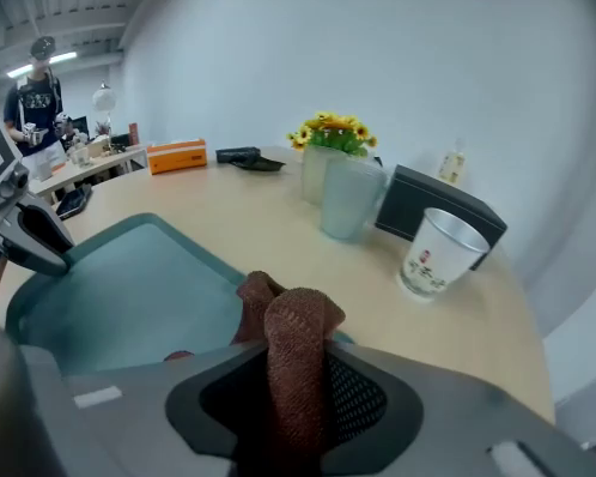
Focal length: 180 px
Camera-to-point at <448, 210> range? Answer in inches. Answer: Approximately 8.7 inches.
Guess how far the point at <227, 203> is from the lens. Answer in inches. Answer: Approximately 11.8 inches.
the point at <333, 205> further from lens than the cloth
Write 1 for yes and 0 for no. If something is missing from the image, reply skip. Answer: 1
